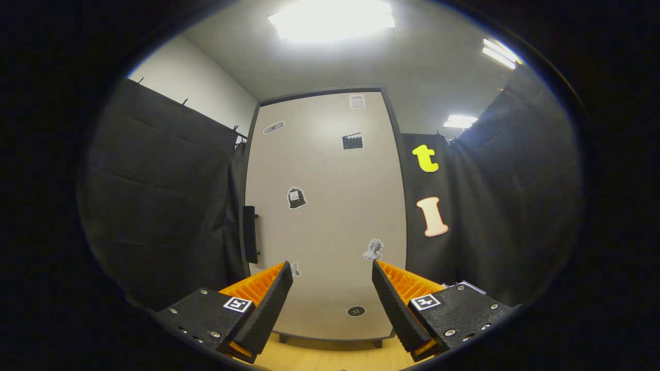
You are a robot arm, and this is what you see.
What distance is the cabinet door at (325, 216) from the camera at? 33.4cm.
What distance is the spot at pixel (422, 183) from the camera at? 115.6cm.
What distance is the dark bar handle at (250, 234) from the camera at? 30.9cm.
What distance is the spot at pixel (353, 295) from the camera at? 29.2cm.
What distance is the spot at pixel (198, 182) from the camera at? 104.9cm.
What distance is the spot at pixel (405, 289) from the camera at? 8.8cm.
